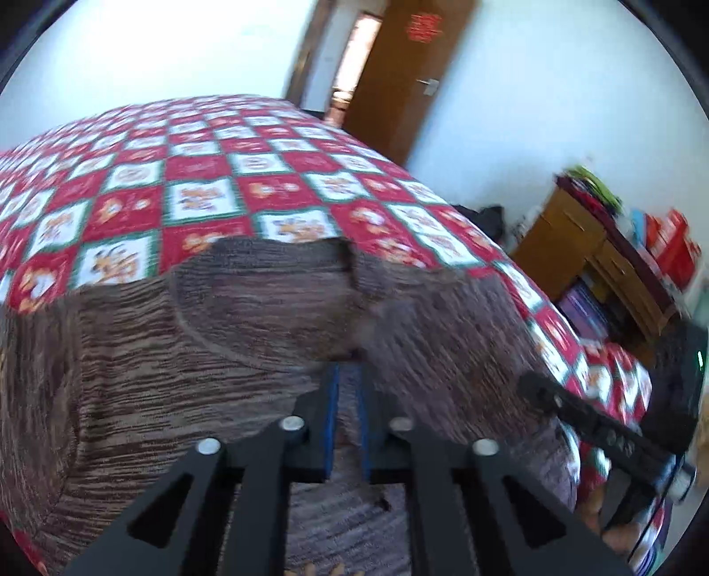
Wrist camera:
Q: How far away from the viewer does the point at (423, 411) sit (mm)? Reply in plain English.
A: The distance from the camera to the point at (423, 411) is 163mm.
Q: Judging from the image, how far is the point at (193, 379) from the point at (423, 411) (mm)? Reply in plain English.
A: Between the point at (193, 379) and the point at (423, 411), the distance is 145mm.
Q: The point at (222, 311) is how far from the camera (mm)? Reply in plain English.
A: The camera is separated from the point at (222, 311) by 174mm.
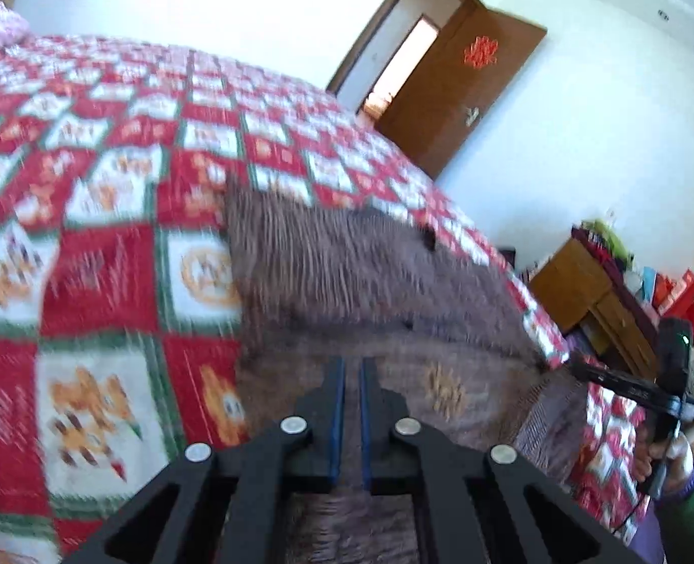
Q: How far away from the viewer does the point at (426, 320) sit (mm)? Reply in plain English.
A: The distance from the camera to the point at (426, 320) is 285mm.
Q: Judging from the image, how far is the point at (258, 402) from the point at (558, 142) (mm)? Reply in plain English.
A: Between the point at (258, 402) and the point at (558, 142), the distance is 2306mm.
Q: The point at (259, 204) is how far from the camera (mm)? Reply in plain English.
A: The camera is separated from the point at (259, 204) by 264mm.
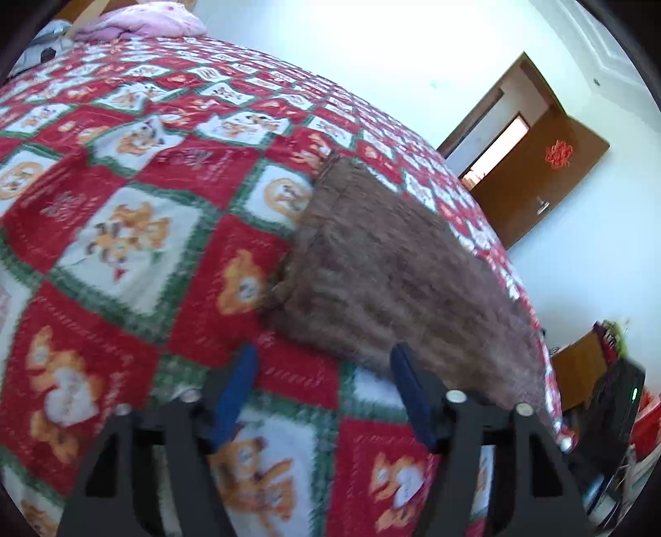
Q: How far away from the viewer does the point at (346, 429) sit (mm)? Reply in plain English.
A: The distance from the camera to the point at (346, 429) is 116mm.
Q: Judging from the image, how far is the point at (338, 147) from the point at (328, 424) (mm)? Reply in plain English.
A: Between the point at (338, 147) and the point at (328, 424), the distance is 347mm.
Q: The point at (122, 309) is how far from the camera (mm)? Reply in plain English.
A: The camera is separated from the point at (122, 309) by 91mm.
